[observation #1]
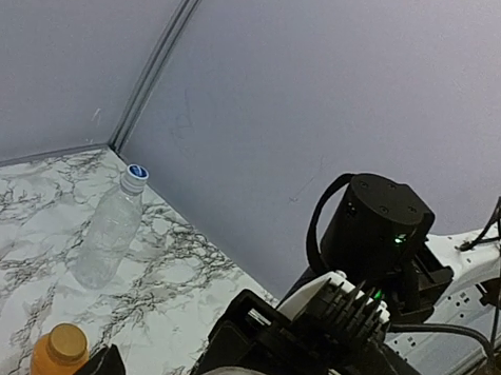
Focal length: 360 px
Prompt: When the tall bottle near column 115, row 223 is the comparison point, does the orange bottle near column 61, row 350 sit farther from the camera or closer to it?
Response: closer

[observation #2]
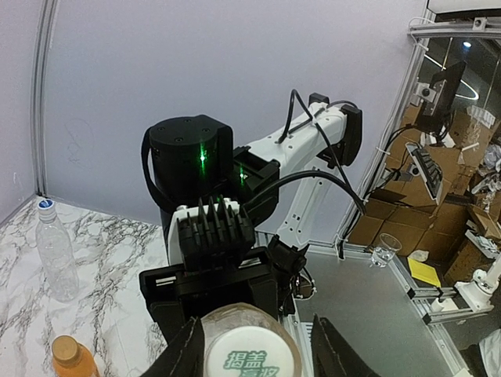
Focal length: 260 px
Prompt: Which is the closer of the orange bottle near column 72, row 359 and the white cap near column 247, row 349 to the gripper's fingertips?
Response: the white cap

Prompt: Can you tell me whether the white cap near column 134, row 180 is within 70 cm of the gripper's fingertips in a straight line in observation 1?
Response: yes

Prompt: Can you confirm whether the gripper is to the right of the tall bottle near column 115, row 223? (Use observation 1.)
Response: yes

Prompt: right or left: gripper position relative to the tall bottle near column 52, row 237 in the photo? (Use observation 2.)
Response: right

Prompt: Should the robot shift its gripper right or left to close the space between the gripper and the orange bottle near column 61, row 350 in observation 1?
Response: left

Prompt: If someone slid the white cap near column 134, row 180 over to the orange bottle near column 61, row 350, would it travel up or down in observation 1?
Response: down

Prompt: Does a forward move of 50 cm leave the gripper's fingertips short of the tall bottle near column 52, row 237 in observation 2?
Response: no

